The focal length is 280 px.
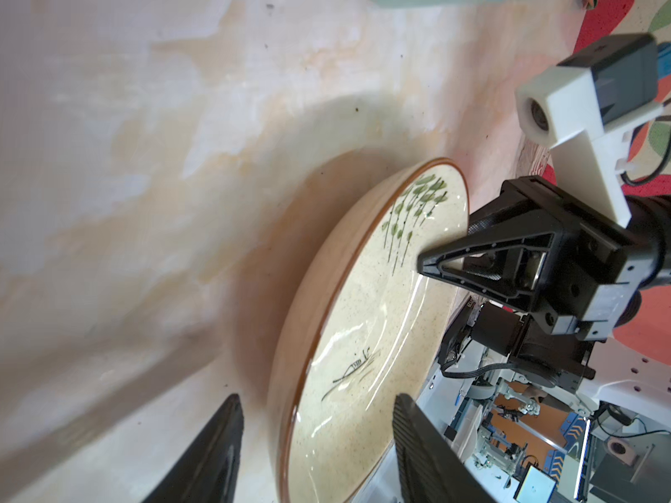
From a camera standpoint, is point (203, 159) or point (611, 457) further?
point (611, 457)

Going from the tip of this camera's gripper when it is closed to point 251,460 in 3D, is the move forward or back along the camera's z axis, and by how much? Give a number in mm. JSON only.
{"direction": "forward", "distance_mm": 51}

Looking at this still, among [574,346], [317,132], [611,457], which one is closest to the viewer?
[317,132]

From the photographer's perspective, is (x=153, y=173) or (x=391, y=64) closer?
(x=153, y=173)

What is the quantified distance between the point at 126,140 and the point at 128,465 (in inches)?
3.89

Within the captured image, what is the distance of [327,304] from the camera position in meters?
0.092

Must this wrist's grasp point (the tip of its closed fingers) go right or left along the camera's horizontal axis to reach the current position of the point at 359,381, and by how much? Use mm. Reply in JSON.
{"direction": "right", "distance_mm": 22}

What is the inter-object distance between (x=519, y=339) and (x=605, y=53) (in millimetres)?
373

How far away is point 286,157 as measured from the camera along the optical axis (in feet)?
0.325

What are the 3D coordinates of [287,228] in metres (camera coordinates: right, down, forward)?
(-0.020, -0.009, 0.111)

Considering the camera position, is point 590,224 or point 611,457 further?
point 611,457

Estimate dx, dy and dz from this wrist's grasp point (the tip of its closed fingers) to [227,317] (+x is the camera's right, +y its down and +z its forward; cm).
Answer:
(-3.4, -2.6, 0.9)

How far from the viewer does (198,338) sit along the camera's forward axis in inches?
3.81

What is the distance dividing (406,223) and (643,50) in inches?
4.81

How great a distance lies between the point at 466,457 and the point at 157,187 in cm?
111.6

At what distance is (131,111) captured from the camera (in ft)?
0.203

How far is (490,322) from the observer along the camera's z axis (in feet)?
1.456

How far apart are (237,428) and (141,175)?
0.074m

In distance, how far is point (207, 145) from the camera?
7.7 cm

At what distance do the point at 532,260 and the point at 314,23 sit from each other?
17.9 centimetres

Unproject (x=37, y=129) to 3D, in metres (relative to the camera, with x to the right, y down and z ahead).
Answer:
(-0.059, -0.023, 0.052)

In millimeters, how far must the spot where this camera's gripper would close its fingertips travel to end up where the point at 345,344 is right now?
76

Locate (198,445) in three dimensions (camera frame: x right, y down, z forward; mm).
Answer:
(-34, 45, 69)

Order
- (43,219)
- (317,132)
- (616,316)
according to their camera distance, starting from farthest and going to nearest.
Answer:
(616,316), (317,132), (43,219)

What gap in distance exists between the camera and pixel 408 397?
3.56 inches

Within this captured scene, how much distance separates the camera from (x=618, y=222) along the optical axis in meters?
0.174

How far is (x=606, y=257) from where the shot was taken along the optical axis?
165 mm
